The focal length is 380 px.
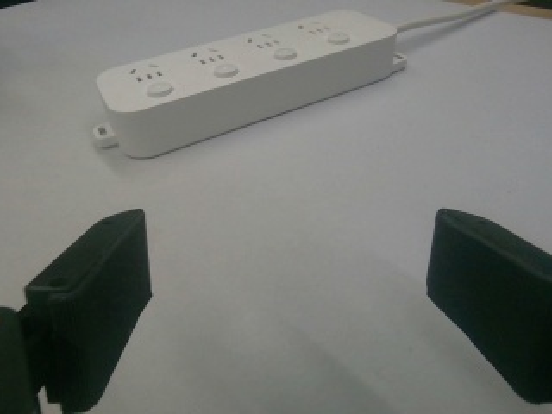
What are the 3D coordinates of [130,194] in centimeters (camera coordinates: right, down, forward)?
(-7.8, -0.7, 19.4)

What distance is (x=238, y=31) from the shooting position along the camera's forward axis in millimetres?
362

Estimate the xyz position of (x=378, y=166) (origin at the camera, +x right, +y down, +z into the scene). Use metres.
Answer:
(0.055, -0.022, 0.209)

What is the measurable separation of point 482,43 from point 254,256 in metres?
0.281

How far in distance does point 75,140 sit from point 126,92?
5.4 cm

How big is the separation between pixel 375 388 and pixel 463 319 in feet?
0.165

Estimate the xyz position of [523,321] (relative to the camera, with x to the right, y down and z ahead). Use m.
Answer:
(0.046, 0.021, 0.073)

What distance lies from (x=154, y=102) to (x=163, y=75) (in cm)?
3.5

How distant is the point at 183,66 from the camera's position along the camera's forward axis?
9.21 inches

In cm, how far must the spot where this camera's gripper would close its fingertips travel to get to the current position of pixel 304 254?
5.6

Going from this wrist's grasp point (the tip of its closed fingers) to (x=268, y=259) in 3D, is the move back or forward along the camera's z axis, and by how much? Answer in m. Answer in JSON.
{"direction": "forward", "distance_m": 0.050}

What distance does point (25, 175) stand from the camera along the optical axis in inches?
8.17

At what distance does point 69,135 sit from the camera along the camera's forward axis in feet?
0.779

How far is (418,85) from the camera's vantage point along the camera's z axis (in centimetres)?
27.2

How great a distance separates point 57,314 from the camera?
0.059 meters

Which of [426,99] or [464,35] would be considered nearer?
[426,99]

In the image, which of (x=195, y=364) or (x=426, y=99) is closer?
(x=195, y=364)

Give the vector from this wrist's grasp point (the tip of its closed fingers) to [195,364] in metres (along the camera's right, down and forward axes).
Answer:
(-0.028, 0.049, 0.017)

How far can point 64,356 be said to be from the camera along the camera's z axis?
61 mm

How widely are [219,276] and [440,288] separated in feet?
0.292

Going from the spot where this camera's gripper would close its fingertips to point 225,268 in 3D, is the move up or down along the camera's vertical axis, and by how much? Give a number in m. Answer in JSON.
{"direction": "down", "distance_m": 0.020}

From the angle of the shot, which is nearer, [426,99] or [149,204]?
[149,204]

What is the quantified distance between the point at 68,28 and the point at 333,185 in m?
0.370

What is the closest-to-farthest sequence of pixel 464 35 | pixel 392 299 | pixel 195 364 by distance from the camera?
pixel 195 364 → pixel 392 299 → pixel 464 35

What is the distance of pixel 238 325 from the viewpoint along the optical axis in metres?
0.140

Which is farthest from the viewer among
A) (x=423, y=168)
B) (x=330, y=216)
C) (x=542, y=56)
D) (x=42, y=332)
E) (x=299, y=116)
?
(x=542, y=56)

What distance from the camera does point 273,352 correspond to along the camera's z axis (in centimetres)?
13.3
